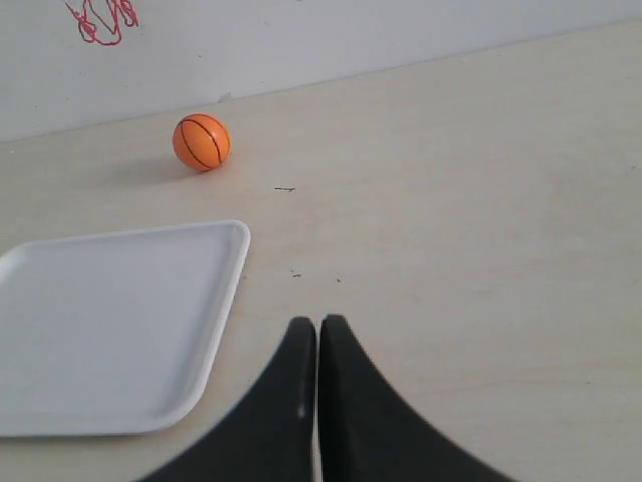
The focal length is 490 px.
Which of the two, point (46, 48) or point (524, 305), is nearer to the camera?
point (524, 305)

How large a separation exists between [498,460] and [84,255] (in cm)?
38.6

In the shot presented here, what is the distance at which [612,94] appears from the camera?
47.8 centimetres

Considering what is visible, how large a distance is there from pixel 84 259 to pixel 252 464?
17.67 inches

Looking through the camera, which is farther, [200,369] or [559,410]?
[200,369]

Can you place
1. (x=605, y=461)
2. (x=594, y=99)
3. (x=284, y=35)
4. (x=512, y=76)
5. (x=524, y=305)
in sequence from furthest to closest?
(x=284, y=35), (x=512, y=76), (x=594, y=99), (x=524, y=305), (x=605, y=461)

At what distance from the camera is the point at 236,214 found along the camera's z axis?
18.19 inches

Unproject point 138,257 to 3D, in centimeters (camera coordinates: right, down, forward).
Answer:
(-16.1, 3.3, 44.2)

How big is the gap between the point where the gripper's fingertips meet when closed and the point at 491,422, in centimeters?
18.2

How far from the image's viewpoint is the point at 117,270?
435 mm

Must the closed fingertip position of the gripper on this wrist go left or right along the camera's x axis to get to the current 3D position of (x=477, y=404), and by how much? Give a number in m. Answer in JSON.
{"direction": "right", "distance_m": 0.086}

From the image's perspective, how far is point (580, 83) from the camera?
0.508 meters

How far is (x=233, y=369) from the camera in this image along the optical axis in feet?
1.066

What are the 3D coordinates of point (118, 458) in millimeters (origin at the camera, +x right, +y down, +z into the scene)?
(-119, 140, 295)

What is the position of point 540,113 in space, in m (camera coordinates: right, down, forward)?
(0.213, -0.103, 0.480)

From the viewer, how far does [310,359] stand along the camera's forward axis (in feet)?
0.306

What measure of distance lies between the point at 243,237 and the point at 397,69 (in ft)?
1.125

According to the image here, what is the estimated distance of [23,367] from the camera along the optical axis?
371 millimetres

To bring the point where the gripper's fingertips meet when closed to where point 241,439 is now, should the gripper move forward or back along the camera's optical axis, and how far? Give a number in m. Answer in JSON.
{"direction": "back", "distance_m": 0.052}

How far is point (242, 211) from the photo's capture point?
1.524 feet

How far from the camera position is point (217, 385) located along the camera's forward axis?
1.044ft

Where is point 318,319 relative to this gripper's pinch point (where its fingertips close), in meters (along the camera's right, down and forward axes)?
(0.000, 0.036, 0.221)

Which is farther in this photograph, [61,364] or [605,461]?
[61,364]

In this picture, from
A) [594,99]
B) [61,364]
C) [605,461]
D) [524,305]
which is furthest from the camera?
[594,99]

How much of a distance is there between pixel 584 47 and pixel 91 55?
1.976 ft

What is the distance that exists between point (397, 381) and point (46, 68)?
24.69 inches

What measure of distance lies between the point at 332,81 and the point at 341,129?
0.441ft
